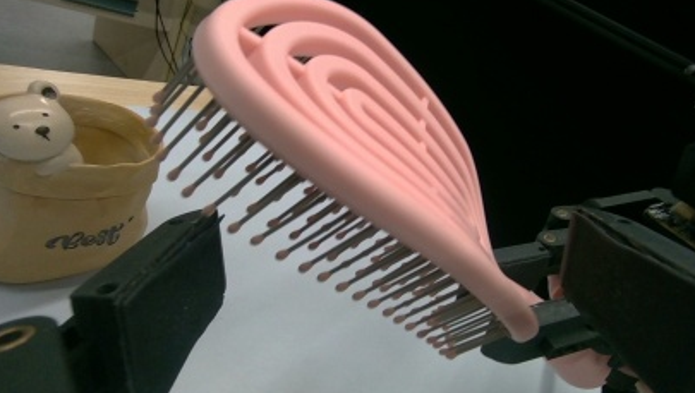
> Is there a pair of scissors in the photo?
No, there are no scissors to be seen in the photo.
> Depth-wise, point <412, 19> or the small white bear at <33, 124>: which comes first?
small white bear at <33, 124>
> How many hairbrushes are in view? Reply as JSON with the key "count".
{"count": 1}
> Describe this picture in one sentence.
A pink hairbrush with dark bristles is held up by a black gripper above a white surface, with a tan pot decorated with a bear figure off to the left.
> Point <630, 227> is how far from the camera? Give it in metres.
0.076
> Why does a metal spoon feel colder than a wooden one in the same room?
Metal conducts heat away from your hand faster than wood does, so it feels colder even at the same temperature.
